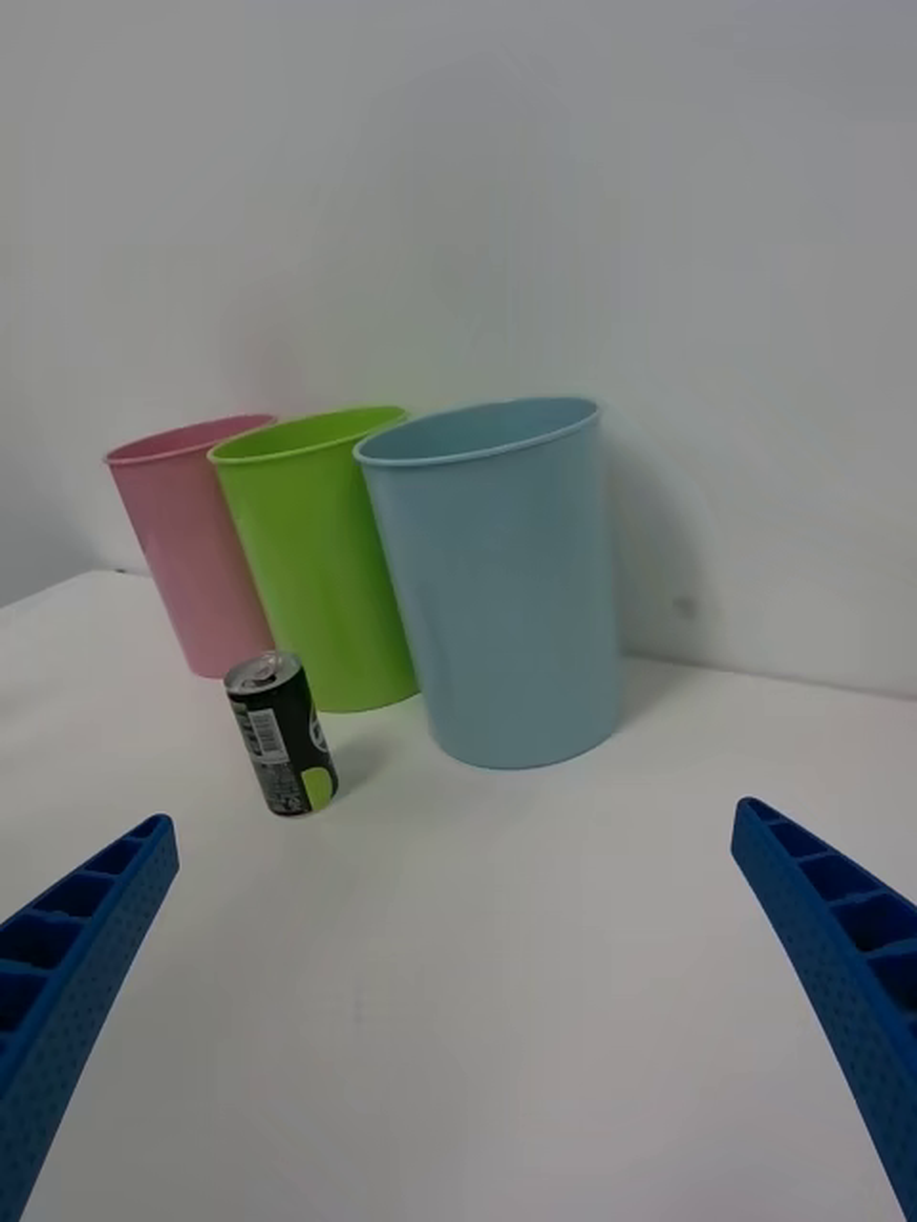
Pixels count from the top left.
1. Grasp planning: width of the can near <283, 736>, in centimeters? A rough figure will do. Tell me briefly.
The breadth of the can near <283, 736> is about 5 centimeters.
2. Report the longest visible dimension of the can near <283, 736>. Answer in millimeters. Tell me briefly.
Based on the photo, the length of the can near <283, 736> is estimated at 112 millimeters.
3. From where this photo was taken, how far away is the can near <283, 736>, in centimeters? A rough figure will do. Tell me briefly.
The can near <283, 736> lies at roughly 49 centimeters from the camera.
